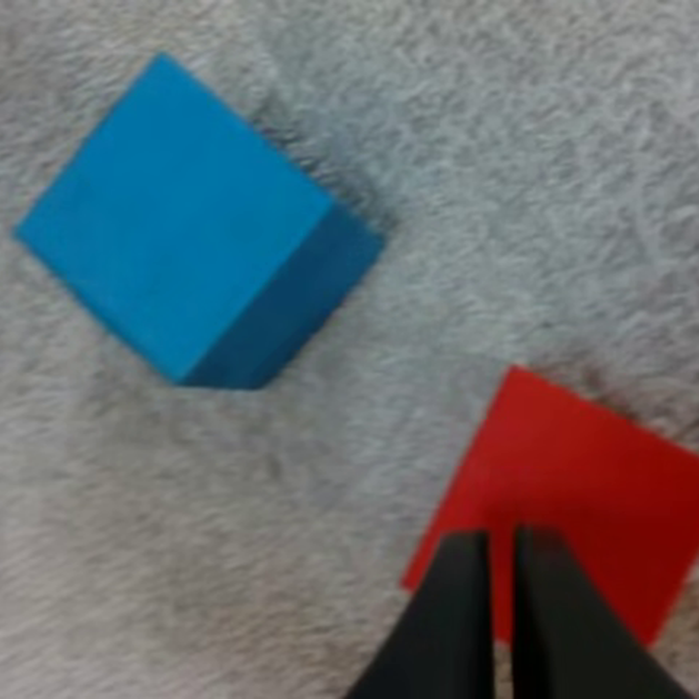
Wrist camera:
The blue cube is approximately 2.0 in in width.
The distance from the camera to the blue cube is 5.5 in.
